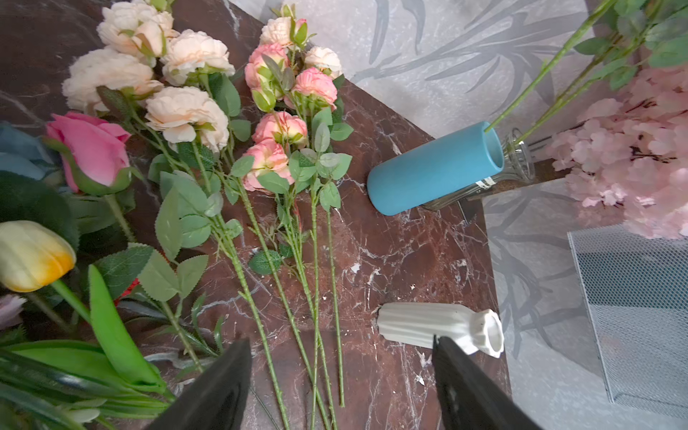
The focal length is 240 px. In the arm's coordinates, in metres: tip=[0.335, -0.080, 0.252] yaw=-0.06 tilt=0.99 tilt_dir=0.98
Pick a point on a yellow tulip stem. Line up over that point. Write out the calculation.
Yellow tulip stem: pixel (61, 287)
Where the gripper would land: (216, 320)
Gap right in the picture ≈ -0.115 m
Gap up in the picture ≈ 0.026 m
Picture right, in the arm's axes = (cos(yaw), sin(yaw)) = (cos(-0.06), sin(-0.06)) = (0.998, -0.060)
Picture up, in the arm's axes = (-sin(yaw), cos(yaw)) = (0.060, 0.998)
Move = gap right × picture right + gap up × picture up = -0.115 × (0.998, -0.060) + 0.026 × (0.060, 0.998) = (-0.113, 0.033) m
New position = tip + move = (0.335, -0.080) + (-0.113, 0.033) = (0.222, -0.047) m
Length of the move = √((-0.113)² + 0.033²) = 0.118 m
Already lined up (within 0.02 m)? 0.118 ≥ 0.02, so no
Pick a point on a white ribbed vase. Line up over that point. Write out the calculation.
White ribbed vase: pixel (409, 323)
Where the gripper would land: (216, 320)
Gap right in the picture ≈ 0.264 m
Gap up in the picture ≈ -0.010 m
Picture right, in the arm's axes = (cos(yaw), sin(yaw)) = (cos(-0.06), sin(-0.06)) = (0.998, -0.060)
Picture up, in the arm's axes = (-sin(yaw), cos(yaw)) = (0.060, 0.998)
Move = gap right × picture right + gap up × picture up = 0.264 × (0.998, -0.060) + (-0.010) × (0.060, 0.998) = (0.263, -0.026) m
New position = tip + move = (0.335, -0.080) + (0.263, -0.026) = (0.598, -0.106) m
Length of the move = √(0.263² + (-0.026)²) = 0.264 m
Already lined up (within 0.02 m)? 0.264 ≥ 0.02, so no
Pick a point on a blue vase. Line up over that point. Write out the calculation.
Blue vase: pixel (462, 157)
Where the gripper would land: (216, 320)
Gap right in the picture ≈ 0.249 m
Gap up in the picture ≈ 0.198 m
Picture right, in the arm's axes = (cos(yaw), sin(yaw)) = (cos(-0.06), sin(-0.06)) = (0.998, -0.060)
Picture up, in the arm's axes = (-sin(yaw), cos(yaw)) = (0.060, 0.998)
Move = gap right × picture right + gap up × picture up = 0.249 × (0.998, -0.060) + 0.198 × (0.060, 0.998) = (0.260, 0.183) m
New position = tip + move = (0.335, -0.080) + (0.260, 0.183) = (0.595, 0.103) m
Length of the move = √(0.260² + 0.183²) = 0.318 m
Already lined up (within 0.02 m)? 0.318 ≥ 0.02, so no
